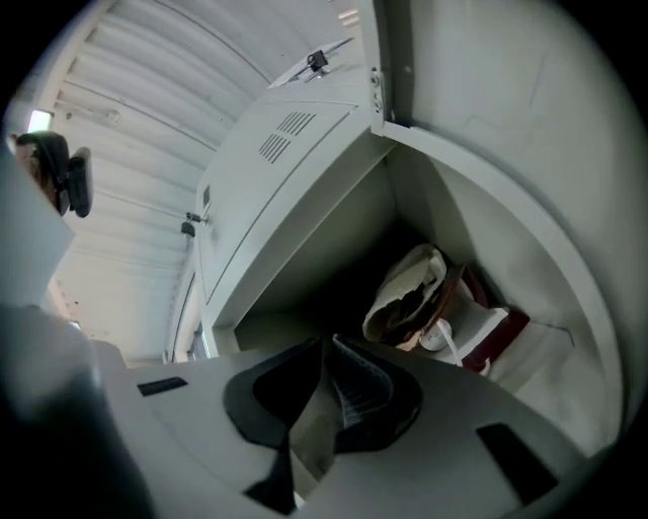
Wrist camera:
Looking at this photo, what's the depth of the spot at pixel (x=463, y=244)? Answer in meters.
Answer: The camera is 0.137 m from the spot at pixel (x=463, y=244).
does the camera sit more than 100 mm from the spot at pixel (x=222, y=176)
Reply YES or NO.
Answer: YES.
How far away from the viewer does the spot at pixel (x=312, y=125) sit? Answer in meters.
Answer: Roughly 0.112 m from the viewpoint.
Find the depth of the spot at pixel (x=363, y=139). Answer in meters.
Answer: It's 0.085 m away.
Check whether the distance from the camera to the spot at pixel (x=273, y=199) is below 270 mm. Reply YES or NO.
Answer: YES.
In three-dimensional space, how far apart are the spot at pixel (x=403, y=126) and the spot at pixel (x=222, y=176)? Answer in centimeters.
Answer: Straight line: 28.4 cm.
